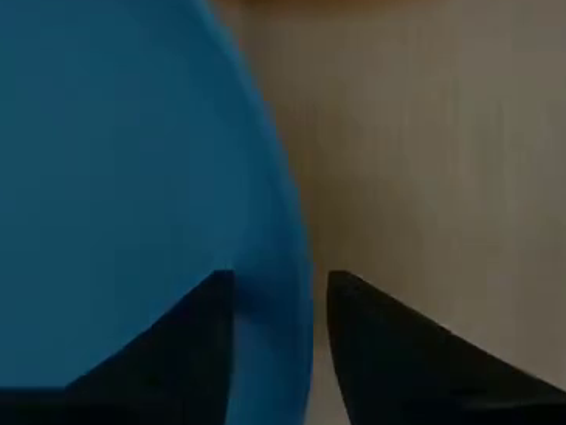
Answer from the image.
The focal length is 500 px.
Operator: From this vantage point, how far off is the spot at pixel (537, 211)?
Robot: About 0.120 m.
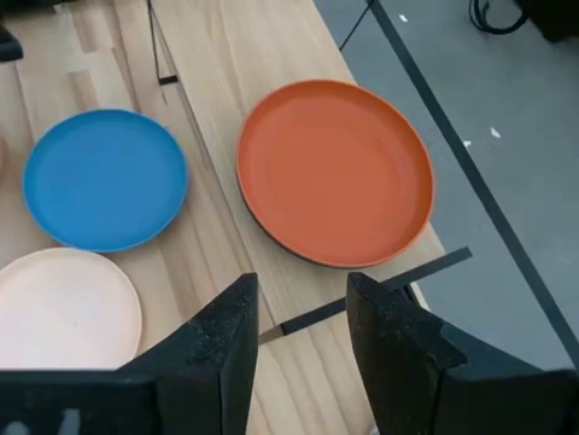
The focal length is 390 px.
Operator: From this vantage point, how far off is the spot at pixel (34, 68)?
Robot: About 0.544 m.
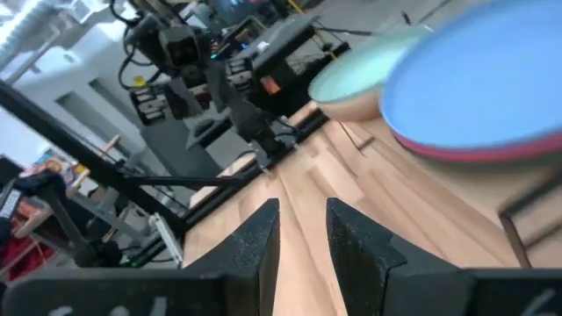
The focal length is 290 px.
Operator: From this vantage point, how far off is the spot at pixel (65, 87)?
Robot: About 4.516 m.
